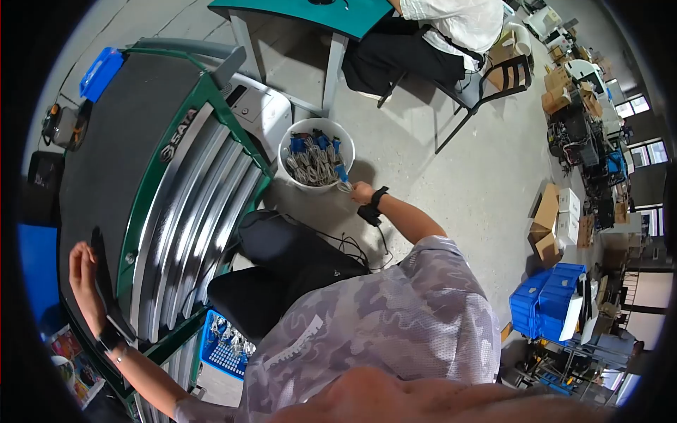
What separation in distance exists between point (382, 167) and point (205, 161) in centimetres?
98.3

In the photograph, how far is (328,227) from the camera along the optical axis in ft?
3.761

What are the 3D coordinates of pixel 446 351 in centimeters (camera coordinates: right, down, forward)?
(9.6, 13.8, 16.8)

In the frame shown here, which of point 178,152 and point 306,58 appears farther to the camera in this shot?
point 306,58

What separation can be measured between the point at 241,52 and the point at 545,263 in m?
2.286

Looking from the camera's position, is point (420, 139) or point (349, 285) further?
point (420, 139)

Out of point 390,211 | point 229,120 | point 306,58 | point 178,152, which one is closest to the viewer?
point 178,152

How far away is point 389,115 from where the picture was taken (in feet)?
4.017

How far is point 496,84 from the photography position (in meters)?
1.421

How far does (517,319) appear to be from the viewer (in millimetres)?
1298

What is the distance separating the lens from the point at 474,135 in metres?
1.352

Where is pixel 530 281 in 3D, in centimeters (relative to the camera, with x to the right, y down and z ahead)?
(154.8, 57.8, 130.7)

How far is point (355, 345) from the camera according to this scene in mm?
219

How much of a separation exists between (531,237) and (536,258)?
0.215 m

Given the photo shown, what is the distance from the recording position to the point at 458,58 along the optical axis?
2.076ft

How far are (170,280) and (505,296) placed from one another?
2.148 metres

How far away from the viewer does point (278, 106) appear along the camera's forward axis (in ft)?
2.387

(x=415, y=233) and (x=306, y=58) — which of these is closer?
(x=415, y=233)

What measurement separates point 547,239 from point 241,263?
225.7cm

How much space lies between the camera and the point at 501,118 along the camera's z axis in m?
1.448

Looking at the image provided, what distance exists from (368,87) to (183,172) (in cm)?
111.9

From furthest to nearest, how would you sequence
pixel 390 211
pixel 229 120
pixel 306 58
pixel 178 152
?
1. pixel 306 58
2. pixel 390 211
3. pixel 229 120
4. pixel 178 152

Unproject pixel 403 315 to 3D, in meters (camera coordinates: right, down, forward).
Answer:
(0.062, 0.118, 0.225)
